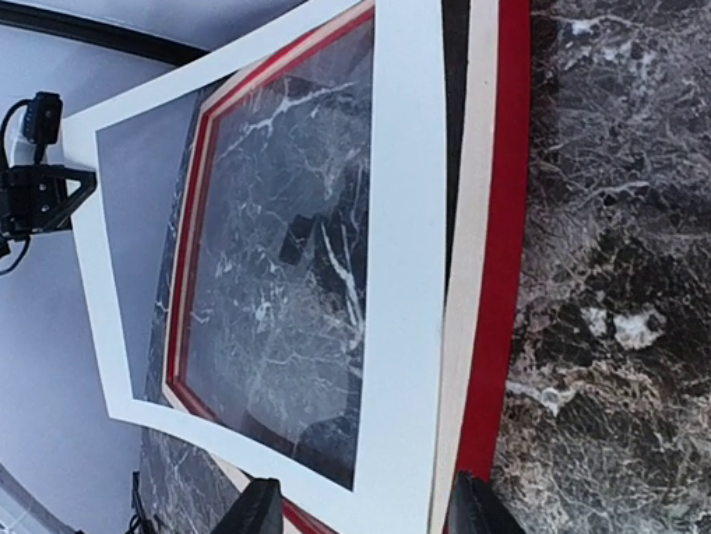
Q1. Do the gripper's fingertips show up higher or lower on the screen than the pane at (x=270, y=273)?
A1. Lower.

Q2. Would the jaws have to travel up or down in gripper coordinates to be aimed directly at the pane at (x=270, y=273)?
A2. down

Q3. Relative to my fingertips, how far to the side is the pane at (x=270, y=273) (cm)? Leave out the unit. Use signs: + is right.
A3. -6.8

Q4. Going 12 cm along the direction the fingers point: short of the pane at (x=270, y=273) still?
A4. Yes.

